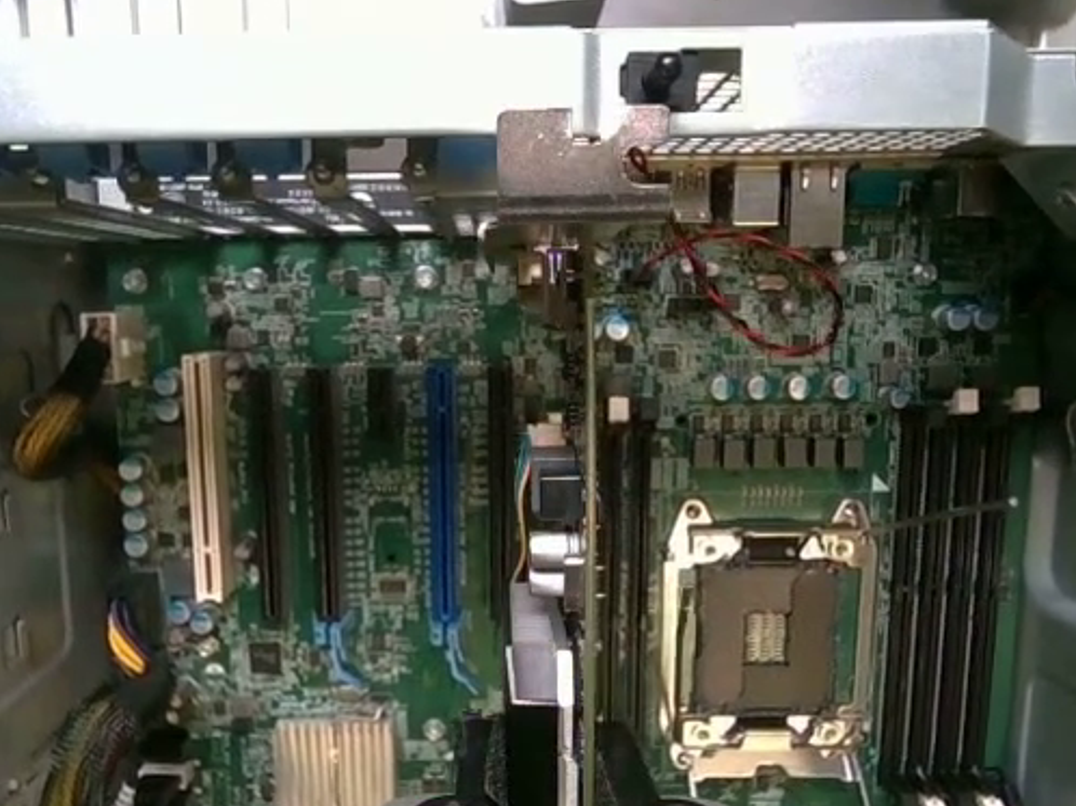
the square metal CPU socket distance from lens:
12.0 inches
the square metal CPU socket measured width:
3.0 inches
